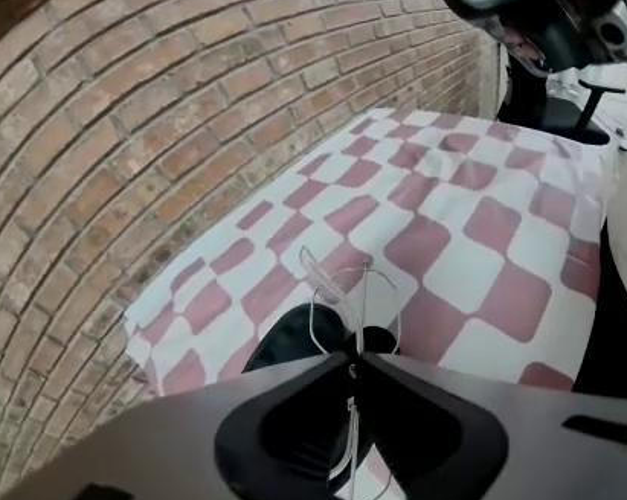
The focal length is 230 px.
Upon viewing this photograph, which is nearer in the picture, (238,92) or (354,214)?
(354,214)

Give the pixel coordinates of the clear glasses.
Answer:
[347, 302]

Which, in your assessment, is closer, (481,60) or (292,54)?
(292,54)

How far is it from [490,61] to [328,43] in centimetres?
145.3

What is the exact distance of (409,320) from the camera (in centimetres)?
22.8

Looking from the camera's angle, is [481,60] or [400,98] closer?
[400,98]

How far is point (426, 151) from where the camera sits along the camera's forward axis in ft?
1.270

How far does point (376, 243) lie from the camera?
30.6 cm

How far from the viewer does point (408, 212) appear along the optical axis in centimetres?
31.5

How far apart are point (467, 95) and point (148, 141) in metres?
1.442

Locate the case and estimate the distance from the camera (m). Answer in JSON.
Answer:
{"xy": [276, 348], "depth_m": 0.231}

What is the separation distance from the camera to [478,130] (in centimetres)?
36.9

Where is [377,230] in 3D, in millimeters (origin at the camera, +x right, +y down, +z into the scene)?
(91, -27, 318)

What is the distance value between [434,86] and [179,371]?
119.6cm

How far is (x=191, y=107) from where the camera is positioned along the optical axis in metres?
0.368

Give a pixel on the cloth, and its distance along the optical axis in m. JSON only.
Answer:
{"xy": [473, 243], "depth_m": 0.245}

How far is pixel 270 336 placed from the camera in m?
0.239

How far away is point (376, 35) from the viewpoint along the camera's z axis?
0.504m

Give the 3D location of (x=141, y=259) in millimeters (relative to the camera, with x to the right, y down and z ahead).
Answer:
(-350, 22, 426)

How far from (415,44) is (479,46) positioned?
2.580 feet
